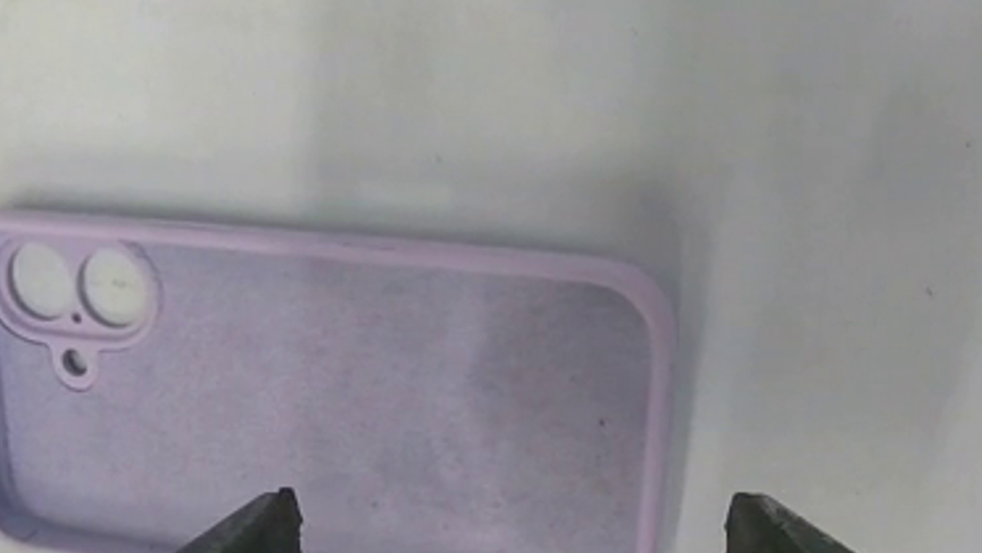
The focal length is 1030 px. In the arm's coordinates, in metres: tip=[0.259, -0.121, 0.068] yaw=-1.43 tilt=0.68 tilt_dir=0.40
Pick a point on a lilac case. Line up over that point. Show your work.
Lilac case: at (459, 404)
Spot straight below the gripper: (570, 424)
Error right in the image ~ -0.022 m
Error up in the image ~ 0.003 m
Image right, in the arm's axes = (cos(yaw), sin(yaw)) = (cos(-1.43), sin(-1.43)) = (0.140, -0.990)
Image up, in the arm's axes = (-sin(yaw), cos(yaw)) = (0.990, 0.140)
Move = error right * image right + error up * image up = -0.022 * (0.140, -0.990) + 0.003 * (0.990, 0.140) = (0.000, 0.022) m
Goal = tip + move = (0.259, -0.121) + (0.000, 0.022) = (0.259, -0.099) m
Length of the move = sqrt(0.000**2 + 0.022**2) = 0.022 m
Lined up before moving (within 0.02 m)? 0.022 >= 0.02, so no
